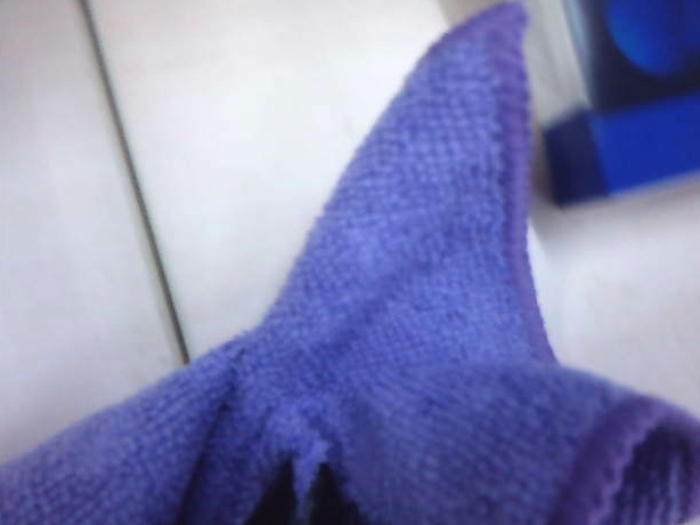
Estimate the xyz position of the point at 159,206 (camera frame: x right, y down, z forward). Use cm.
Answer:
(-4.2, -1.3, 11.6)

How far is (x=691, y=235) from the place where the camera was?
0.120m

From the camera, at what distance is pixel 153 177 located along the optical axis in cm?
11.7

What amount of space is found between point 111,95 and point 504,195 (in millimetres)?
92

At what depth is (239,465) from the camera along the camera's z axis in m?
0.085

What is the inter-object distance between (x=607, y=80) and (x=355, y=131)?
5.3 centimetres

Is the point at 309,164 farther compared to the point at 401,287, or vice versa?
the point at 309,164

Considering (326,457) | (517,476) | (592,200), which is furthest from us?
(592,200)

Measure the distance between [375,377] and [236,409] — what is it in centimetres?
2.4

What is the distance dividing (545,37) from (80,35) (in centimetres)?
10.4

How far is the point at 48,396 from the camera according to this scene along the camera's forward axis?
107 mm

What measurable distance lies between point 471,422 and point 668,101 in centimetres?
7.8

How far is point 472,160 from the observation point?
0.080 meters

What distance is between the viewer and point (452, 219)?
8.7cm

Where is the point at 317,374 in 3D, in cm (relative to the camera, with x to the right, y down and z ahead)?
(-0.6, 2.0, 9.1)

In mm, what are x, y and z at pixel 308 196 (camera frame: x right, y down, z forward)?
(-9, -15, 118)

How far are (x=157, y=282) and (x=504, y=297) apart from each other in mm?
72

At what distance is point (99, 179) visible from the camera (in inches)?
4.57

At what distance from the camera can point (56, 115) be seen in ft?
0.388

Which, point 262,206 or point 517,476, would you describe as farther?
point 262,206

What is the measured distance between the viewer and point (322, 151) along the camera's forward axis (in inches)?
4.72

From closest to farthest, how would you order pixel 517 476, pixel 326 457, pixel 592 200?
pixel 517 476 < pixel 326 457 < pixel 592 200

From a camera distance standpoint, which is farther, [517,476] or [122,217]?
[122,217]
